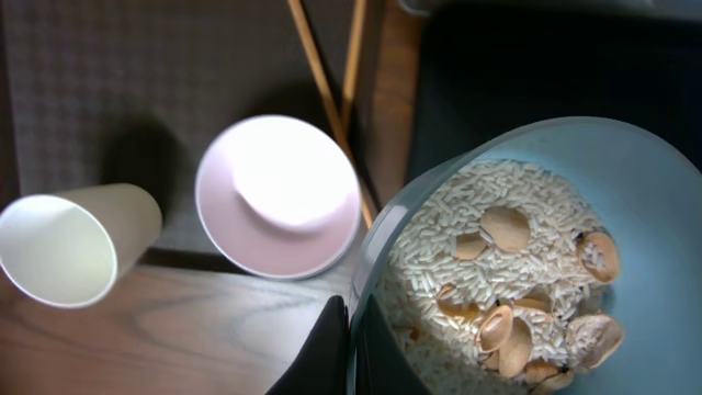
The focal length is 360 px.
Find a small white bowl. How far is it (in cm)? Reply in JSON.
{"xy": [276, 182], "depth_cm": 29.9}
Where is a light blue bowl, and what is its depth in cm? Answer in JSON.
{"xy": [634, 177], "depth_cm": 11.6}
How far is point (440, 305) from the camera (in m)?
0.118
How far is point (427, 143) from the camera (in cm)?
29.6
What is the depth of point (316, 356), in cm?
6.8
